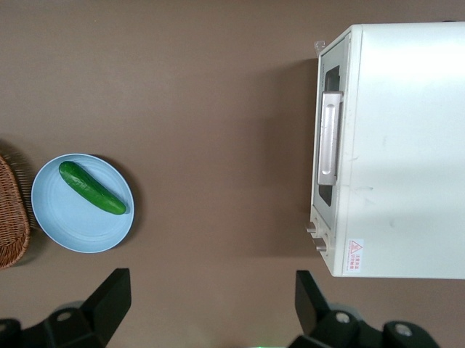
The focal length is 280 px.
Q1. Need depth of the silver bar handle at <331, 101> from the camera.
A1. The estimated depth of the silver bar handle at <331, 101> from the camera is 38.4 centimetres.

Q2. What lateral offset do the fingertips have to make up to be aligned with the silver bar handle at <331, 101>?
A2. To be in line with the silver bar handle at <331, 101>, the fingertips should slide 14.0 centimetres to the right.

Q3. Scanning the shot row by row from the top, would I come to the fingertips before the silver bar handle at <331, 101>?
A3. No.

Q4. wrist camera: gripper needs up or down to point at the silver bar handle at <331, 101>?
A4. In this camera frame, the fingers aim at the silver bar handle at <331, 101> once they move up.

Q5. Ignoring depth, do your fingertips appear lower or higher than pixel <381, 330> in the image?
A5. The fingertips are higher in the image.

